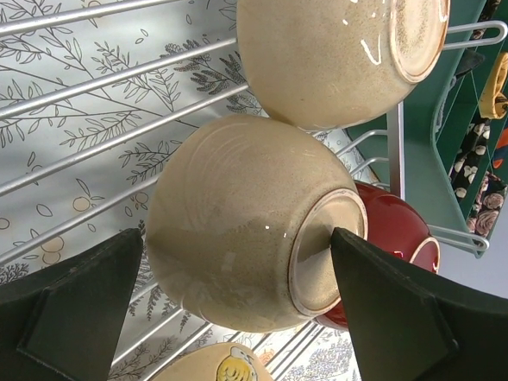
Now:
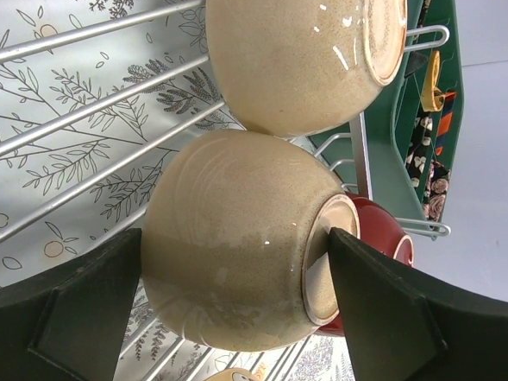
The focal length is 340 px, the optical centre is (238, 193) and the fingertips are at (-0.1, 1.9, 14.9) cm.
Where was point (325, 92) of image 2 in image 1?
[346, 83]
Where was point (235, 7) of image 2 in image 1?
out of view
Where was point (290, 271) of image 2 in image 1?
[278, 257]
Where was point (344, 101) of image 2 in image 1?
[367, 95]
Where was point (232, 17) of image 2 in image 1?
[261, 2]
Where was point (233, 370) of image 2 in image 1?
[233, 344]
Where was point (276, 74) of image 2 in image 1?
[298, 62]
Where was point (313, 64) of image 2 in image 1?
[335, 53]
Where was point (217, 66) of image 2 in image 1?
[244, 51]
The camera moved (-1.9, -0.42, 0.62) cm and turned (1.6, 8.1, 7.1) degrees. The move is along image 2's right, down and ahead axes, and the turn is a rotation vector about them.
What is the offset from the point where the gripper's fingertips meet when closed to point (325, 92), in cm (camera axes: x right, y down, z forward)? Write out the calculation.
In image 1: (346, 83)
Lens distortion: small
With the camera's turn undone = (346, 83) rotated by (-1.6, -8.1, -7.1) degrees = (281, 88)
Disparity in x = 281 − 325 = -44 px
Pixels from centre = 281 − 238 = 43 px
Depth = (focal length × move right − pixels from centre × move ahead) / disparity = (340 × (-1.9) − 43 × 0.62) / (-44) = (-646 − 26.66) / (-44) = -672.66 / (-44) = 15.3 cm
Right of the camera = (x − centre x) × depth / focal length = (325 − 238) × 15.3 / 340 = 3.9 cm
Down from the camera = (y − centre y) × depth / focal length = (92 − 193) × 15.3 / 340 = -4.5 cm
Offset = (right, down, depth) − fingertips = (3.9, -4.5, 15.3) − (-0.1, 1.9, 14.9) = (4.0, -6.4, 0.4) cm
Between the fingers? no
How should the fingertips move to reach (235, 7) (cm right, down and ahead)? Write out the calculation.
In image 1: out of view, so can't triangulate
Estimated depth ≈ 14.5 cm
Right of the camera = (x − centre x) × depth / focal length = (235 − 238) × 14.5 / 340 = -0.1 cm
Down from the camera = (y − centre y) × depth / focal length = (7 − 193) × 14.5 / 340 = -7.9 cm
Offset = (right, down, depth) − fingertips = (-0.1, -7.9, 14.5) − (-0.1, 1.9, 14.9) = (0.0, -9.8, -0.4) cm
Between the fingers? no
